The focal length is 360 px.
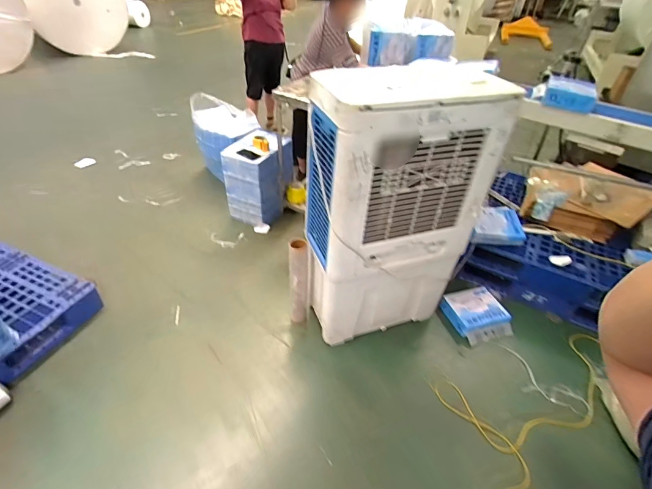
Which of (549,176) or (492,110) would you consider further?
(549,176)

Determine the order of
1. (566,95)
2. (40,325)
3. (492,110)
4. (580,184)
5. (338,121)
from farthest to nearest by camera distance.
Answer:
(580,184) > (566,95) > (40,325) > (492,110) > (338,121)

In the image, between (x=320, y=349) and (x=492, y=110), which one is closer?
(x=492, y=110)

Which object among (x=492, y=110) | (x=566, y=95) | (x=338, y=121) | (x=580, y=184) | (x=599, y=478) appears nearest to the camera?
(x=338, y=121)

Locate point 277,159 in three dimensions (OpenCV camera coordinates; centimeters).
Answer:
(-30.6, -53.7, 226.5)

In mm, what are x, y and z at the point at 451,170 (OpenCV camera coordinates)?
(453, -268, 1297)

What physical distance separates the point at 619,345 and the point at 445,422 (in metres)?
1.499

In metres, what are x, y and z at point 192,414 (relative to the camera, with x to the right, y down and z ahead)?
(-0.546, 0.694, 1.471)

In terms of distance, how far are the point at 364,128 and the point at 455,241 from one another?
76.3 centimetres

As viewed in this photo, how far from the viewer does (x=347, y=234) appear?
4.302 feet

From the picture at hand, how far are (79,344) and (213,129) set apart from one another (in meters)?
1.589

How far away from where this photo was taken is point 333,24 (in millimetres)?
2142

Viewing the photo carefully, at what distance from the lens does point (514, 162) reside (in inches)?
95.74

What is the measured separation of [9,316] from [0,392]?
0.344 metres

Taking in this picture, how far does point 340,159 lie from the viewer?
1.140 metres

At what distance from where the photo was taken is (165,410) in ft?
4.789

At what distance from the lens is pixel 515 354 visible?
1.771m

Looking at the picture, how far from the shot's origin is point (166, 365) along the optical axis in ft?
5.354

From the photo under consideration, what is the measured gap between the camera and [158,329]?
1766 millimetres

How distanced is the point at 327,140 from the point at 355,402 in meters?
1.136

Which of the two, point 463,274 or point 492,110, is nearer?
point 492,110

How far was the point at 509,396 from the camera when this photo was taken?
168.3 centimetres

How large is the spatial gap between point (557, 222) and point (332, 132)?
1719 mm
